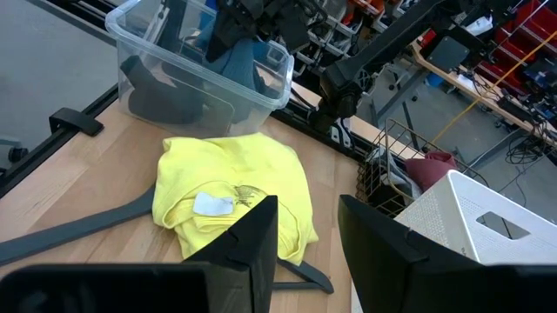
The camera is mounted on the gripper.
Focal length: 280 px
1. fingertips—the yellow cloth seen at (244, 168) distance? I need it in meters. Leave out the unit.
0.319
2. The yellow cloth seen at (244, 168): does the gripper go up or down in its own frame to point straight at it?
down
